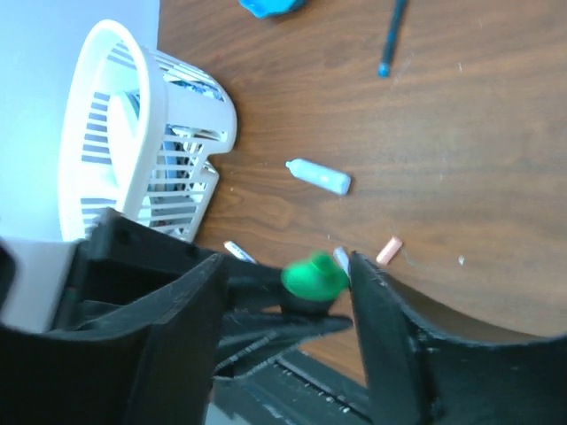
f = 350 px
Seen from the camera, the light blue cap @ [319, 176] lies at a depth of 41cm.
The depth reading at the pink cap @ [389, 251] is 35cm.
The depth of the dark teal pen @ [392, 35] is 35cm.
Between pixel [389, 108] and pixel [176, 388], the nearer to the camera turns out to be pixel [176, 388].
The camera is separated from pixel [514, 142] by 28cm.
